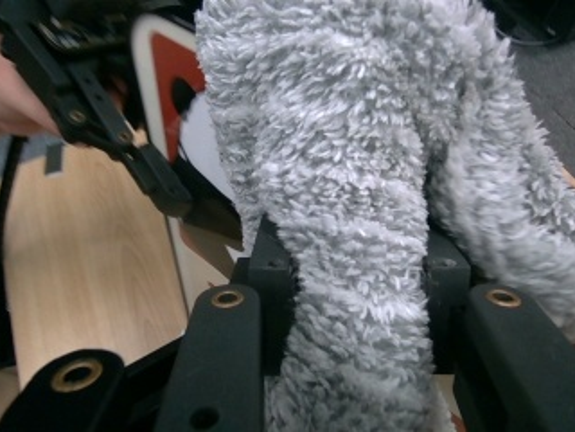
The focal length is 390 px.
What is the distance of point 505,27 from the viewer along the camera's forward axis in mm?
1403

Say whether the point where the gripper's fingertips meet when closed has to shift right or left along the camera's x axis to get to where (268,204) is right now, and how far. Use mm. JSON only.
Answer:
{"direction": "left", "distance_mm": 19}

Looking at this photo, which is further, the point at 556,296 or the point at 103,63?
the point at 103,63

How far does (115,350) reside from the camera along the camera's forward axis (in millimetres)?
386

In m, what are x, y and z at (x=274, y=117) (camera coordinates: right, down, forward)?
(-0.003, -0.019, 0.078)

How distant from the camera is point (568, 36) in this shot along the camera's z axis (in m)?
1.30

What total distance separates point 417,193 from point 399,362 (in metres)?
0.03

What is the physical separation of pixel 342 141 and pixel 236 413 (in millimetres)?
49

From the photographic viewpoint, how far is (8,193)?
1.281 feet

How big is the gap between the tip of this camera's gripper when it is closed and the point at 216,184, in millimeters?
97

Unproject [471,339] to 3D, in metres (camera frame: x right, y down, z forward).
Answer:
(0.032, 0.021, 0.065)

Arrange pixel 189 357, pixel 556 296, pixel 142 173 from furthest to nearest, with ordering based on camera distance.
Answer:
pixel 142 173, pixel 556 296, pixel 189 357

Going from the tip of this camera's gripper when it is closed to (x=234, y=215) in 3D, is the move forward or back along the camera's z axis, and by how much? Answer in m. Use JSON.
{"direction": "forward", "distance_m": 0.085}

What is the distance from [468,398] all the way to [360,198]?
1.60 inches

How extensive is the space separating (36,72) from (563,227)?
0.23 metres

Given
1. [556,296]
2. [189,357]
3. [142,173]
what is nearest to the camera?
[189,357]

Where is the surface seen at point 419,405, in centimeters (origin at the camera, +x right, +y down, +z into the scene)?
(2.4, 3.5, 7.0)

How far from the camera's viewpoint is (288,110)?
0.08 metres

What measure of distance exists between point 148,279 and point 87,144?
9.23 inches

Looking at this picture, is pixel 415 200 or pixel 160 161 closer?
pixel 415 200

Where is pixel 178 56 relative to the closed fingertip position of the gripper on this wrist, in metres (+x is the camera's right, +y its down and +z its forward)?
(-0.059, -0.071, 0.050)

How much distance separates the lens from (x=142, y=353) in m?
0.38

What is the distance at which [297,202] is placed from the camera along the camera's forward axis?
0.253 feet

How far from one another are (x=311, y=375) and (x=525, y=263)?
0.159 feet

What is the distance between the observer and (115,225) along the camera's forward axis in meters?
0.45

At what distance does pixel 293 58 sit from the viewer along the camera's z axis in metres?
0.07

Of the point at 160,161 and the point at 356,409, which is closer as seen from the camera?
the point at 356,409
